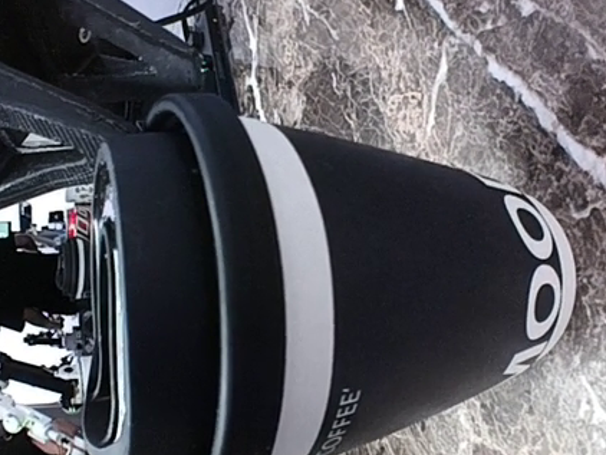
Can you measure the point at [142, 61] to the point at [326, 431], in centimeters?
About 12.4 cm

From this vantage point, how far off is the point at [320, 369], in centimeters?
About 7.7 cm

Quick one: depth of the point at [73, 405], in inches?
About 37.6 in

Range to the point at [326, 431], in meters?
About 0.082 m

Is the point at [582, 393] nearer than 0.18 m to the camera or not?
Yep

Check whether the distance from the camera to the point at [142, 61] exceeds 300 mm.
Nope

